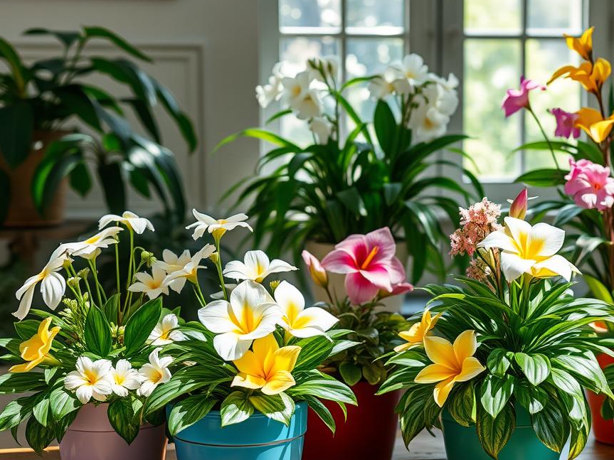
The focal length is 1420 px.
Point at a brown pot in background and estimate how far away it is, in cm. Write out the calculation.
Location: (25, 186)
Endpoints: (32, 227), (33, 131)
Size in pixels = sqrt((33 - 32)**2 + (227 - 131)**2) = 96 px
Physical size ~ 21.1 cm
Distance = focal length * physical size / size in pixels = 1420 * 21.1 / 96 = 312.1 cm
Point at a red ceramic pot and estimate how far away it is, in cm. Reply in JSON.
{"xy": [353, 432], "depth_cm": 195.4}
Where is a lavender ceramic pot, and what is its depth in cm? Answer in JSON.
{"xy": [110, 456], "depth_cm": 180.3}
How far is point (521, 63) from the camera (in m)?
3.78
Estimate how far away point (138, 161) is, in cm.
303.4
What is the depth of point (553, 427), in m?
1.78
